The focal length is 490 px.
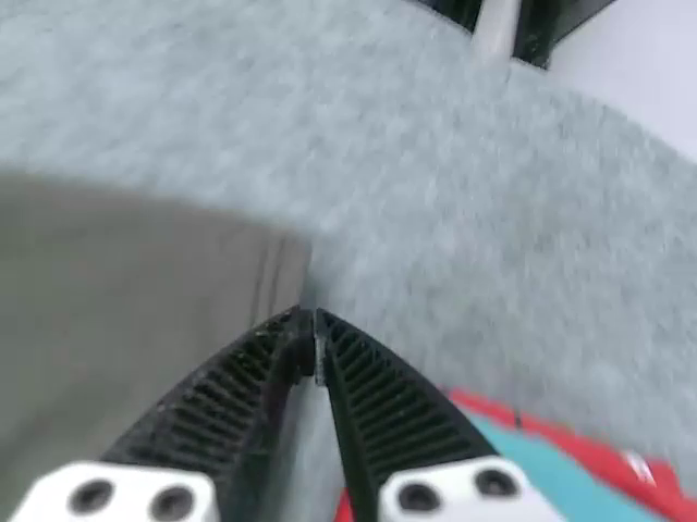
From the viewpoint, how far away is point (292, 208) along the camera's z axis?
22.9 cm

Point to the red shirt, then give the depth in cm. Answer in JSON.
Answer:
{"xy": [481, 409], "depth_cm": 23.3}

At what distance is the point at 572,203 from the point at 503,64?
8.5 centimetres

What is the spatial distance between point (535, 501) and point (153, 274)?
0.175 metres

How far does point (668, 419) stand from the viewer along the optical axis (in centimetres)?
27.1

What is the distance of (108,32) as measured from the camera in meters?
0.217

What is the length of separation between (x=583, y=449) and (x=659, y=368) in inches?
2.99

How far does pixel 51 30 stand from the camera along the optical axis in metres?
0.211

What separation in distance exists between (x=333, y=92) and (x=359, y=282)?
0.307ft

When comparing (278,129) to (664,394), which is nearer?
(278,129)

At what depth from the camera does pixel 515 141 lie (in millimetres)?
267

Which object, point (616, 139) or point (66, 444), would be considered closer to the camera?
point (66, 444)

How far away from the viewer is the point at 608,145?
284 millimetres

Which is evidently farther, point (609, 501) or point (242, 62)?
point (242, 62)

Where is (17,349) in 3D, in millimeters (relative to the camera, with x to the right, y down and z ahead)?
(-125, 36, 191)

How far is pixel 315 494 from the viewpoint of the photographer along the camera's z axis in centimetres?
21.4

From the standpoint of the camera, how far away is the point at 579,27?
0.920m

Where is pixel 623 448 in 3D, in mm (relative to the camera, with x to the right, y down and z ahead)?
(147, 101, 260)
